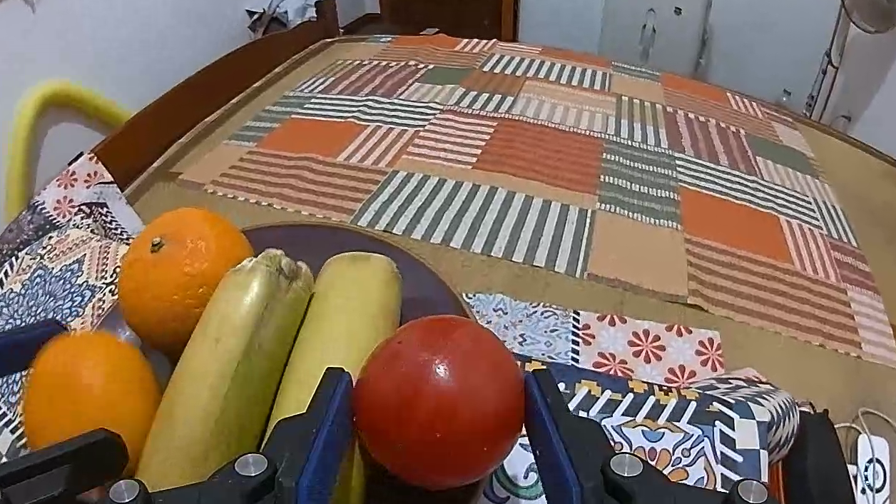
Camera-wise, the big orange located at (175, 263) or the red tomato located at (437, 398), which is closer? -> the red tomato
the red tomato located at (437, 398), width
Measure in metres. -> roughly 0.044 m
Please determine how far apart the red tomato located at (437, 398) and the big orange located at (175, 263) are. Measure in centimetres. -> roughly 11.6 cm
